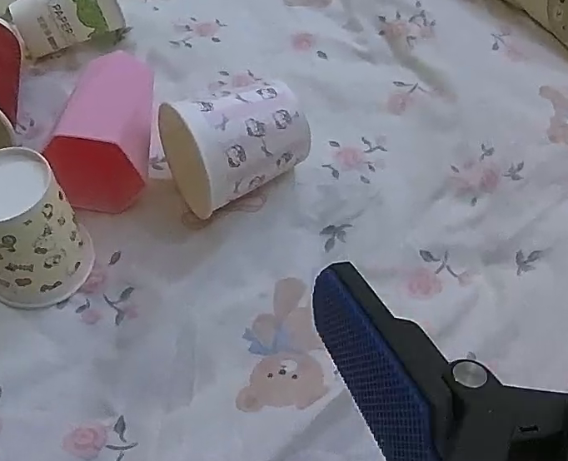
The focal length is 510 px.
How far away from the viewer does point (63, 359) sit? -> 253 mm
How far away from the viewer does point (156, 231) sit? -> 303 mm
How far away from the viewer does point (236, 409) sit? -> 244 mm
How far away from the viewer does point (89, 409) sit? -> 240 mm
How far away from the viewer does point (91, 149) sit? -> 265 mm
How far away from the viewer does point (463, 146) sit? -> 345 mm
